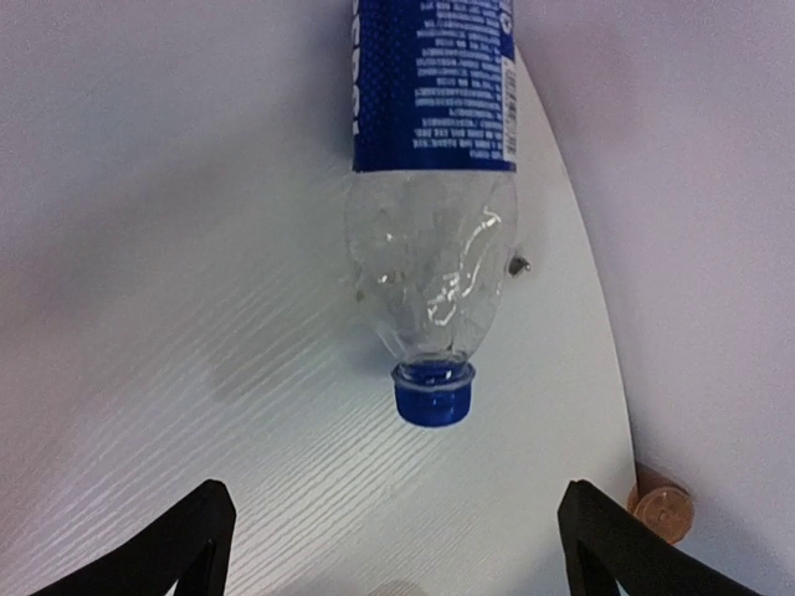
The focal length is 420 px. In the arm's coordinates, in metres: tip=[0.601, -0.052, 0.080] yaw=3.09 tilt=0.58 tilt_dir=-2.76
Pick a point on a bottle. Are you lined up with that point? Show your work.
Bottle: pixel (431, 201)
Where the gripper would land: (293, 390)
Gap right in the picture ≈ 0.035 m
Gap up in the picture ≈ 0.072 m
Picture right, in the arm's axes = (cos(yaw), sin(yaw)) = (cos(3.09), sin(3.09)) = (-0.999, 0.052)
Picture up, in the arm's axes = (-sin(yaw), cos(yaw)) = (-0.052, -0.999)
Move = gap right × picture right + gap up × picture up = 0.035 × (-0.999, 0.052) + 0.072 × (-0.052, -0.999) = (-0.039, -0.070) m
New position = tip + move = (0.601, -0.052) + (-0.039, -0.070) = (0.562, -0.122) m
Length of the move = √((-0.039)² + (-0.070)²) = 0.080 m
Lined up (within 0.02 m)? 0.080 ≥ 0.02, so no
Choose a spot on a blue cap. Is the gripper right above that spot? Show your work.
Blue cap: pixel (431, 388)
Where the gripper would land: (293, 390)
Gap right in the picture ≈ 0.041 m
Gap up in the picture ≈ 0.007 m
Picture right, in the arm's axes = (cos(yaw), sin(yaw)) = (cos(3.09), sin(3.09)) = (-0.999, 0.052)
Picture up, in the arm's axes = (-sin(yaw), cos(yaw)) = (-0.052, -0.999)
Move = gap right × picture right + gap up × picture up = 0.041 × (-0.999, 0.052) + 0.007 × (-0.052, -0.999) = (-0.041, -0.005) m
New position = tip + move = (0.601, -0.052) + (-0.041, -0.005) = (0.560, -0.057) m
Length of the move = √((-0.041)² + (-0.005)²) = 0.041 m
Lined up (within 0.02 m)? 0.041 ≥ 0.02, so no
